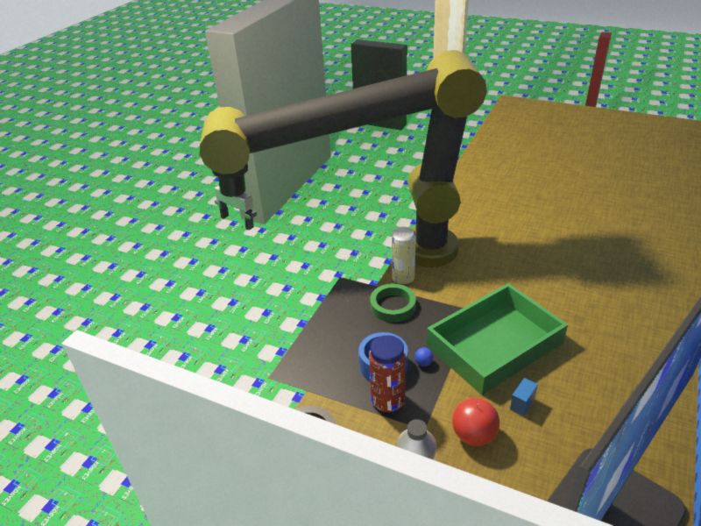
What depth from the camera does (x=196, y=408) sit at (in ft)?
1.816

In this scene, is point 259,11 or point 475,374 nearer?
point 475,374

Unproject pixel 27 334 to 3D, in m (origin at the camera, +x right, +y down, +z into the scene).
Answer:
(-1.239, 0.274, 2.315)

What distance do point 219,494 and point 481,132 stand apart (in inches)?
63.59

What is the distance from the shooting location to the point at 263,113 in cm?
124.5

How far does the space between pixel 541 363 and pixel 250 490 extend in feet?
2.513

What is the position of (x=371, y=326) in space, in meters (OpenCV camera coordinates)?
(0.045, 0.138, 1.307)

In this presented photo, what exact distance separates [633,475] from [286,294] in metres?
1.621

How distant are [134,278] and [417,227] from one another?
5.089 feet

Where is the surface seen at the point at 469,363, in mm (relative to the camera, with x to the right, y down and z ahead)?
(225, 190, 1144)

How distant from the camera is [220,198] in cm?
137.1

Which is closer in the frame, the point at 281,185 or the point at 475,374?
the point at 475,374

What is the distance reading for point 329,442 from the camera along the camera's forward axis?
49.2cm

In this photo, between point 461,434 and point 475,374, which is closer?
point 461,434

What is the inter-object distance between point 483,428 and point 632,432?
379 millimetres

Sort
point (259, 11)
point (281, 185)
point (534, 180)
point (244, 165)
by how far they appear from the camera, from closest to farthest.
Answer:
1. point (244, 165)
2. point (534, 180)
3. point (259, 11)
4. point (281, 185)

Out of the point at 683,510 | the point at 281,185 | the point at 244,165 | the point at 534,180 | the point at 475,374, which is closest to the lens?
the point at 683,510

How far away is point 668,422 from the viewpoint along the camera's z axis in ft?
3.546

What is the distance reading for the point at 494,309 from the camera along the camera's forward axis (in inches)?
52.16

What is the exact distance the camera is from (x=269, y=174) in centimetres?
275.3

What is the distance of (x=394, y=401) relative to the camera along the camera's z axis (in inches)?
43.50

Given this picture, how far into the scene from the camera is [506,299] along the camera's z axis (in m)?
1.333

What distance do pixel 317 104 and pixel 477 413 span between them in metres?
0.674
